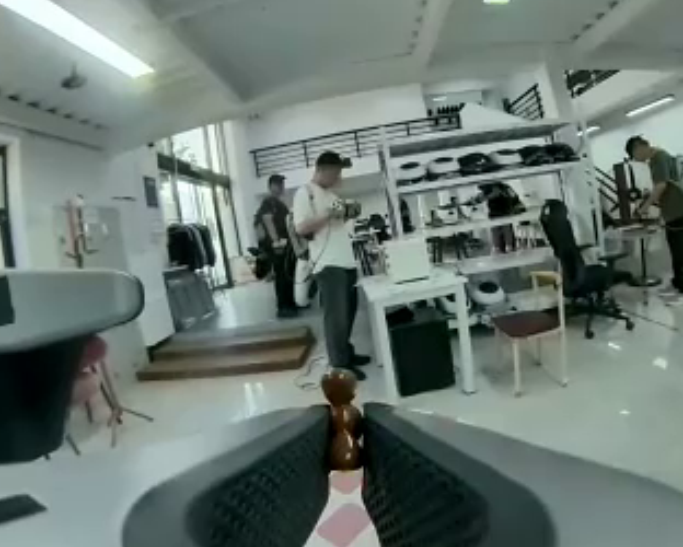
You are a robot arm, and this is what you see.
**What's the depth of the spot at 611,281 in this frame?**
2.155 m

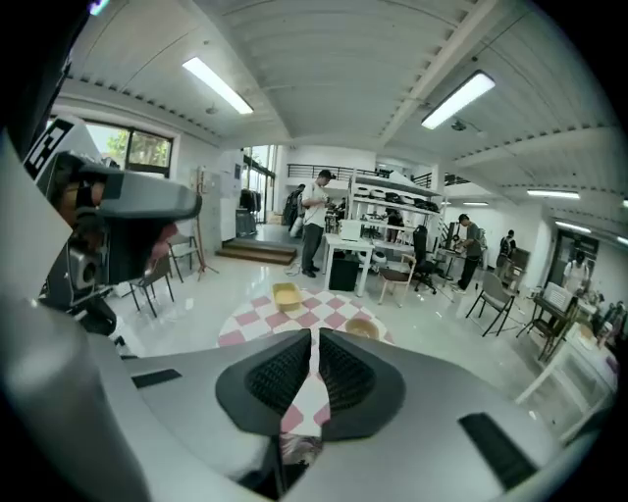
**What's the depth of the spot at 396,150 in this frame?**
2.594 m

